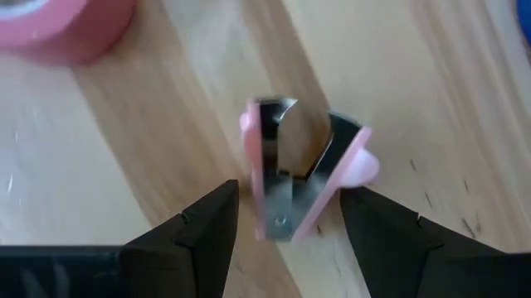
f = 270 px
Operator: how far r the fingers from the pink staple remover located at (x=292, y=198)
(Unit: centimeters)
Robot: 1.2 centimeters
